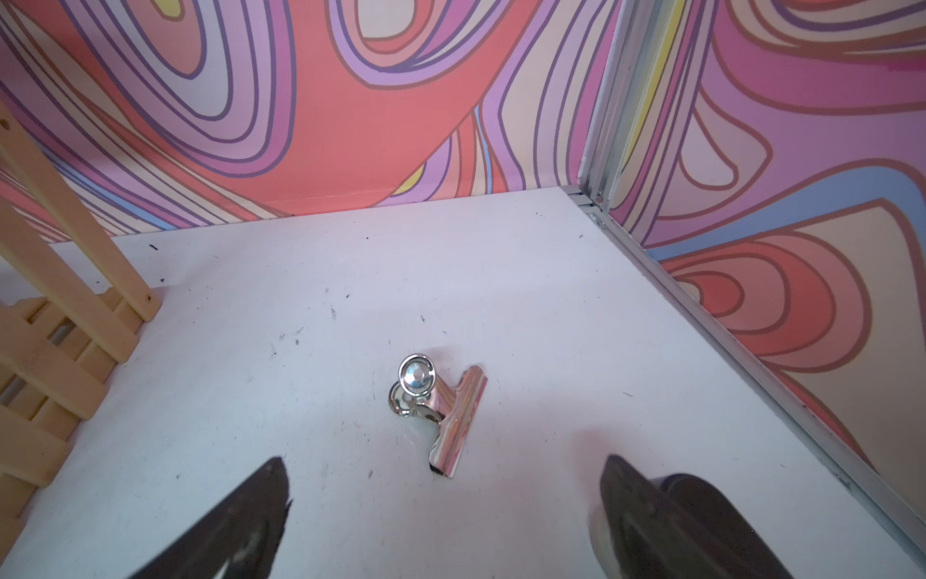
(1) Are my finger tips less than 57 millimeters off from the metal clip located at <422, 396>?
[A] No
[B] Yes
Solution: A
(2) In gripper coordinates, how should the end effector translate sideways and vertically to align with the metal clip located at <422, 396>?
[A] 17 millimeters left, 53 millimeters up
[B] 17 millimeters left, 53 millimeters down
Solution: B
